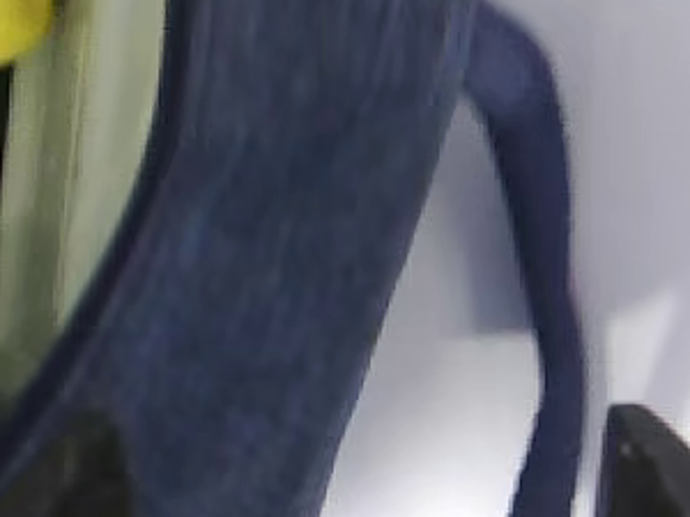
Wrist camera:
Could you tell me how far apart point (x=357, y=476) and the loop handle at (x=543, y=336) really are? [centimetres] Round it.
About 8 cm, straight-line.
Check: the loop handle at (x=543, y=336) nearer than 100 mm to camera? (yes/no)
No.
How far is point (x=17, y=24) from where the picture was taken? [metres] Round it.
Around 0.27 m.
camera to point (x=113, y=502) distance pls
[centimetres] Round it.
Estimated at 11 cm.
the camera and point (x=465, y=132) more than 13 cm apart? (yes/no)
Yes.
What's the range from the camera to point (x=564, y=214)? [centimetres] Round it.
Its depth is about 24 cm.
